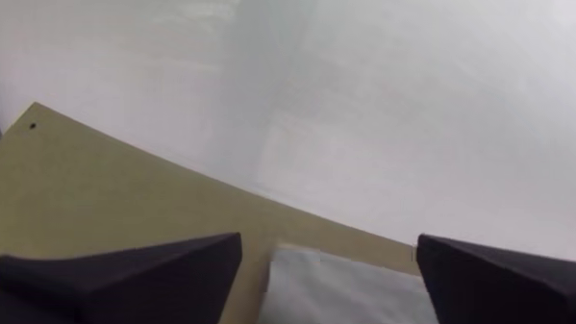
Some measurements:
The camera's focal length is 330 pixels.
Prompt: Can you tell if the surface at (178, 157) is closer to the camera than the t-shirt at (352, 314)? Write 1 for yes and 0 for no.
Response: 0

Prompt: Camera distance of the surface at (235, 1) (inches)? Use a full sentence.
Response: The camera sees the surface at (235, 1) at a depth of 11.3 in.

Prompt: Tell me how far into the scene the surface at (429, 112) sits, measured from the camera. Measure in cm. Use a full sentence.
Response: From the viewpoint of this photo, the surface at (429, 112) is 32.4 cm away.

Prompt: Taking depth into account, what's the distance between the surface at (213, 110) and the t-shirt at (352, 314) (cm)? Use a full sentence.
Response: The direct distance between the surface at (213, 110) and the t-shirt at (352, 314) works out to 26.8 cm.

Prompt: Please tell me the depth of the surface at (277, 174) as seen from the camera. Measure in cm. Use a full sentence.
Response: The camera is separated from the surface at (277, 174) by 42.6 cm.

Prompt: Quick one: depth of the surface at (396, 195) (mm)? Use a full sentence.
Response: The surface at (396, 195) has a depth from the camera of 411 mm.

